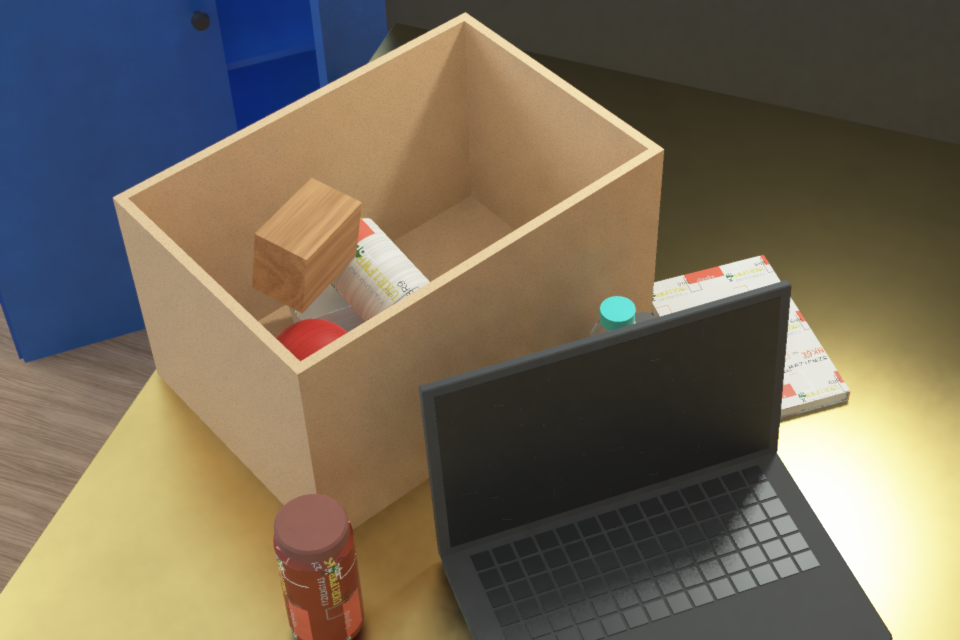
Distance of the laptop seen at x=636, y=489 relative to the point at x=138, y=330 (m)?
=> 1.55 m
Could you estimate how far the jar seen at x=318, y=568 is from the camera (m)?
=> 1.21 m
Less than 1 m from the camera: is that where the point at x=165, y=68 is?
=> no
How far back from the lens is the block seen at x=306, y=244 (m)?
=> 1.33 m
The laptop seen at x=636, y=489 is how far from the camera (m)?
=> 1.37 m
